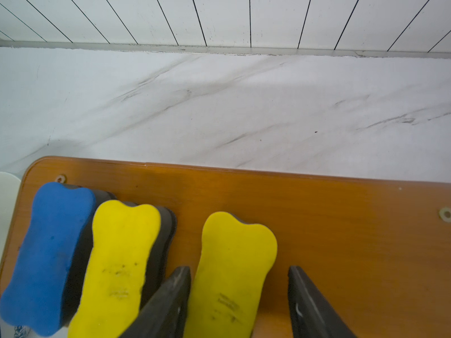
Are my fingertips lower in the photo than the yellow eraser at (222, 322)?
no
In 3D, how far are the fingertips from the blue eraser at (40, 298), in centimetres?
10.4
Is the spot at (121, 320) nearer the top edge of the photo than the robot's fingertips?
no
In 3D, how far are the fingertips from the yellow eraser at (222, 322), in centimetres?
2.1
